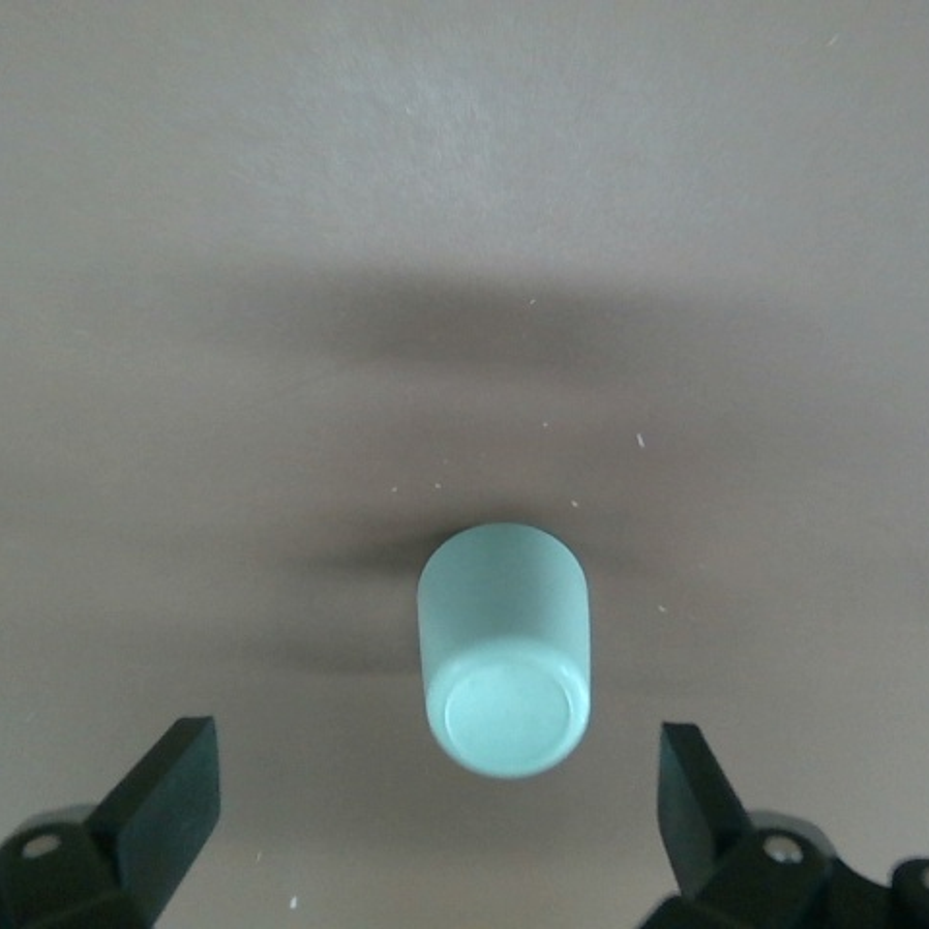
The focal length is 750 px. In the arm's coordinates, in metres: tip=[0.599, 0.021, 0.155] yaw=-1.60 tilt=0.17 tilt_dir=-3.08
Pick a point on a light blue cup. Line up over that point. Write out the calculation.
Light blue cup: at (502, 589)
Going straight down, the gripper lands at: (461, 501)
Offset right in the image ≈ 0.017 m
Offset up in the image ≈ -0.019 m
Image right, in the arm's axes = (cos(yaw), sin(yaw)) = (cos(-1.60), sin(-1.60)) = (-0.029, -1.000)
Image up, in the arm's axes = (-sin(yaw), cos(yaw)) = (1.000, -0.029)
Move = offset right * image right + offset up * image up = 0.017 * (-0.029, -1.000) + (-0.019) * (1.000, -0.029) = (-0.019, -0.016) m
Goal = tip + move = (0.599, 0.021) + (-0.019, -0.016) = (0.580, 0.005) m
Length of the move = sqrt((-0.019)^2 + (-0.016)^2) = 0.025 m
Already lined up (within 0.02 m)? 0.025 >= 0.02, so no
